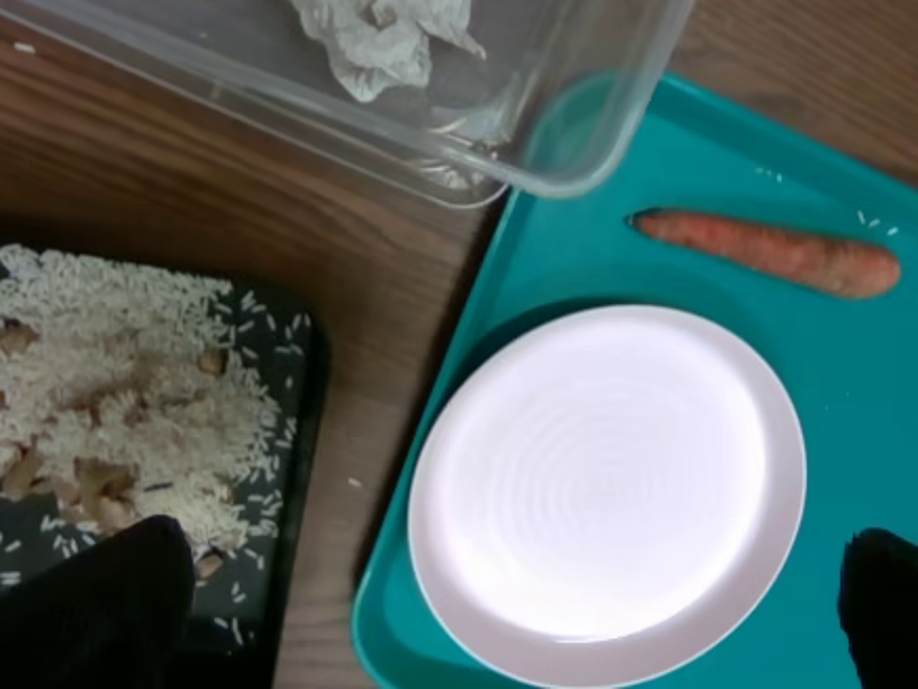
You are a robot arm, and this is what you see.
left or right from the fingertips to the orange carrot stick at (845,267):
Right
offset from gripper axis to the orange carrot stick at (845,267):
5.6 inches right; 1.6 inches down
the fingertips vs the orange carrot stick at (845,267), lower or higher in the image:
Lower
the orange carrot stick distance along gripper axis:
8.1 inches
